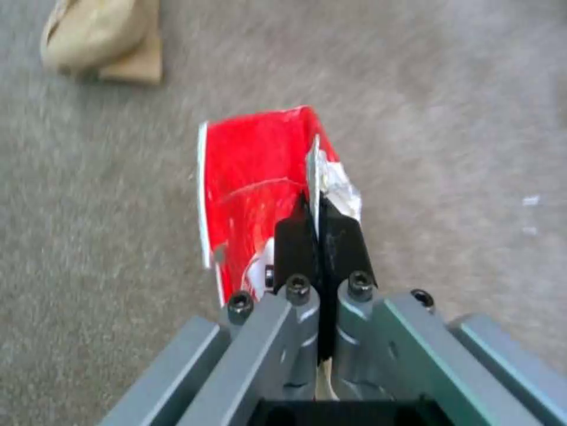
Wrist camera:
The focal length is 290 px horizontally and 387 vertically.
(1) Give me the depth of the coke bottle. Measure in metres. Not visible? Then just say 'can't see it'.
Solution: can't see it
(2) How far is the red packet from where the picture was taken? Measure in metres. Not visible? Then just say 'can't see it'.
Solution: Approx. 0.155 m.
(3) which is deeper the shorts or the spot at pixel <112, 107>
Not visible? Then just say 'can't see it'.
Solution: can't see it
